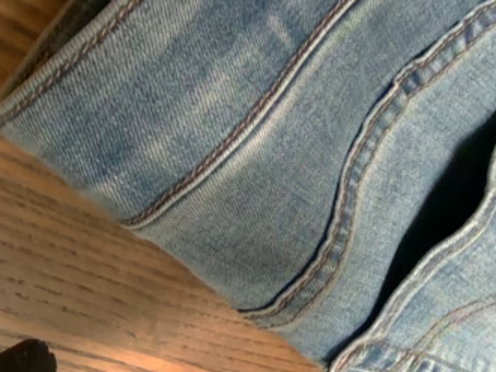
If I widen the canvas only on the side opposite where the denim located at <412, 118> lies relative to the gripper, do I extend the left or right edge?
left
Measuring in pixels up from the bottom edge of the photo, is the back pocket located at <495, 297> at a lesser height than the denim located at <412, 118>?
yes
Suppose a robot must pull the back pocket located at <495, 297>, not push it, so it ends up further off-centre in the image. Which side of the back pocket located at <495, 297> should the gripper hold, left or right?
right
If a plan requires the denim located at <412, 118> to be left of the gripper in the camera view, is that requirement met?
no
